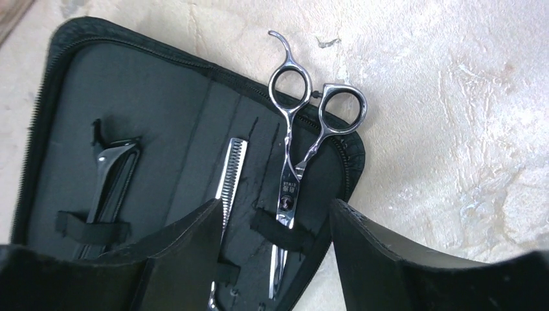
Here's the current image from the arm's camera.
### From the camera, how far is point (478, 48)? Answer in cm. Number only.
14.6

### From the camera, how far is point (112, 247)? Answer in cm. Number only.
19.4

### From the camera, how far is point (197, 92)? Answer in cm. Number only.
17.8

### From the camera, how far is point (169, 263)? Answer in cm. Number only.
6.9

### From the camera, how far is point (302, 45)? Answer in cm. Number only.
16.6

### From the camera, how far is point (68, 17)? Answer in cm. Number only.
19.7

